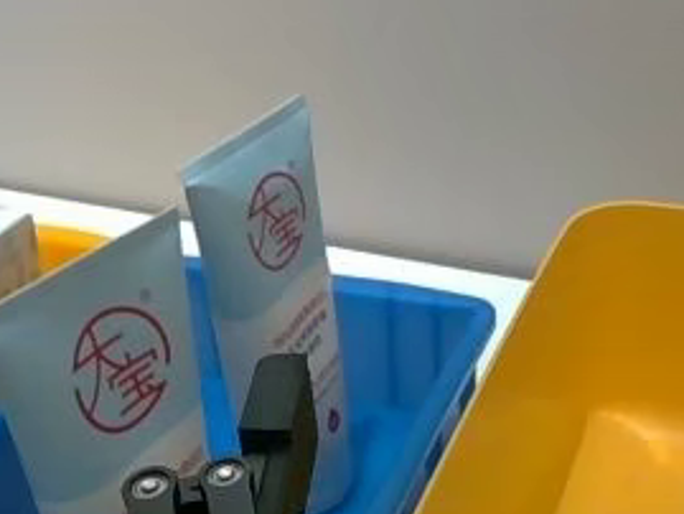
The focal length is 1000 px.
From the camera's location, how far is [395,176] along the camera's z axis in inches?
22.81

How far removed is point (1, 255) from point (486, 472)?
25.6 cm

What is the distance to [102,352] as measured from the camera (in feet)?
0.987

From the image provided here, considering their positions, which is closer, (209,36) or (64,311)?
(64,311)

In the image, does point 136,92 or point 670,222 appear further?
point 136,92

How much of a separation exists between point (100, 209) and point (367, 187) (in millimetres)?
199

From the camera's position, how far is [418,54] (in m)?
0.533

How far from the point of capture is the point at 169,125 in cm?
63.5

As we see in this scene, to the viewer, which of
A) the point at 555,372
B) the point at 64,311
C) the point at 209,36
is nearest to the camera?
the point at 64,311

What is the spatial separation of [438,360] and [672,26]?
19.3 centimetres

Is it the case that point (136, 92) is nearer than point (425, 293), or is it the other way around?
point (425, 293)

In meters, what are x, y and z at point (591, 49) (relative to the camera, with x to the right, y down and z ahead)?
(0.123, -0.103, 0.485)

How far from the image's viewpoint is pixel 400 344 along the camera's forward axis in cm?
47.0

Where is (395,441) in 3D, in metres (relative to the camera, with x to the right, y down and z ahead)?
(0.025, 0.085, 0.464)

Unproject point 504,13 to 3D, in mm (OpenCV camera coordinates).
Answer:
(82, -122, 497)

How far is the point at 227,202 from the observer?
1.166 ft

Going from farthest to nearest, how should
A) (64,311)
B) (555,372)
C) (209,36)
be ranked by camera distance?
(209,36)
(555,372)
(64,311)

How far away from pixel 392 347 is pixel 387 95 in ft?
0.508

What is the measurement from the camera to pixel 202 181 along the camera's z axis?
1.130ft

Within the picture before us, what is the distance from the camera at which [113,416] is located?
306 mm

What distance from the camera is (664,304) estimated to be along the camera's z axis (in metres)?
0.400

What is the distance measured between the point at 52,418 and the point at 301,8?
0.321 metres

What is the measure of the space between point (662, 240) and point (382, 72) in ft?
0.705
